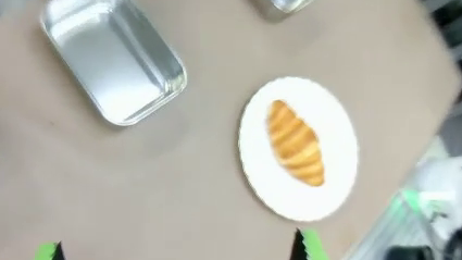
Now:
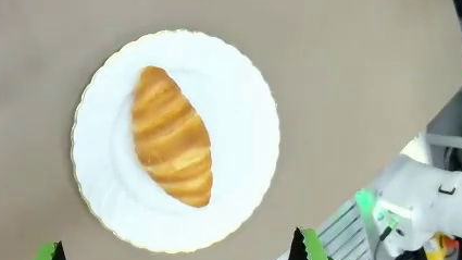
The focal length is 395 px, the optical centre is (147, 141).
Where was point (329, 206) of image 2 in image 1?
[392, 184]
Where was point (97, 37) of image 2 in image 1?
[240, 86]
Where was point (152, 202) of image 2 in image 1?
[291, 186]
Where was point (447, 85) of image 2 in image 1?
[447, 91]
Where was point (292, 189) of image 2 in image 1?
[367, 174]
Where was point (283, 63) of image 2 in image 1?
[343, 92]
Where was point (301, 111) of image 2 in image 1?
[360, 121]
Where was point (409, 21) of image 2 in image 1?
[410, 52]
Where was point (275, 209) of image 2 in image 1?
[360, 188]
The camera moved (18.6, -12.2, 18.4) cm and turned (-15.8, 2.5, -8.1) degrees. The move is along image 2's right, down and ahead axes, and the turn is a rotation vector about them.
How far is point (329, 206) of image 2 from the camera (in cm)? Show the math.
Match in image 1: (392, 184)
Lens distortion: too large to triangulate
Estimated depth ~ 47.6 cm
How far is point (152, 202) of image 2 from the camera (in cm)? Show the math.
Match in image 1: (291, 186)
Lens distortion: too large to triangulate
Estimated depth ~ 38.9 cm
